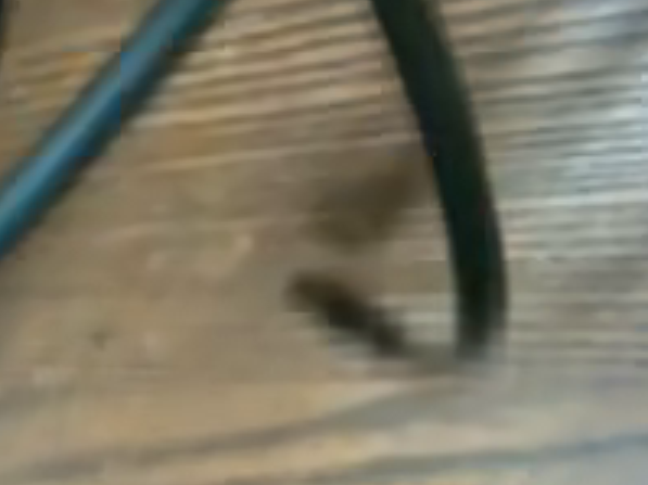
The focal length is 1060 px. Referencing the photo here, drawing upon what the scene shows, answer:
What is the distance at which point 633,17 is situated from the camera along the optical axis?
0.578ft

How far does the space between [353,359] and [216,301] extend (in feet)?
0.10

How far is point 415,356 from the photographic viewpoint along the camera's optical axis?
20.3 centimetres

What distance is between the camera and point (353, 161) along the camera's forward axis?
20.1 centimetres

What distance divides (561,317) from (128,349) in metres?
0.09

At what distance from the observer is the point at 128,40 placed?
0.22 m

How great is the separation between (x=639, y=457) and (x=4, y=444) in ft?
0.48

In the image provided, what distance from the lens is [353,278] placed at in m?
0.20

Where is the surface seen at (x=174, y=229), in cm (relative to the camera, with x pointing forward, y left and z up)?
(22.2, 3.2, 0.3)

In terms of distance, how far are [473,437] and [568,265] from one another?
0.04m

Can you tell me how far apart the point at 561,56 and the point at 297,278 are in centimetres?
6.4

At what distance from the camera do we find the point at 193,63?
0.21 m

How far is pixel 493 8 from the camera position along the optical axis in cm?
18.5

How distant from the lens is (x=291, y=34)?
0.663 ft

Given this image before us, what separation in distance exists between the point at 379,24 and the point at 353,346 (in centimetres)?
6.1

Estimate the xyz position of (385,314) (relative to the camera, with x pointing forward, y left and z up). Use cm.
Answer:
(20.4, -1.1, -1.3)

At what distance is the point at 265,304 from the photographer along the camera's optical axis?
0.21m

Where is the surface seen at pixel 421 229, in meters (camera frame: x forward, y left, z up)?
(0.198, -0.017, 0.002)
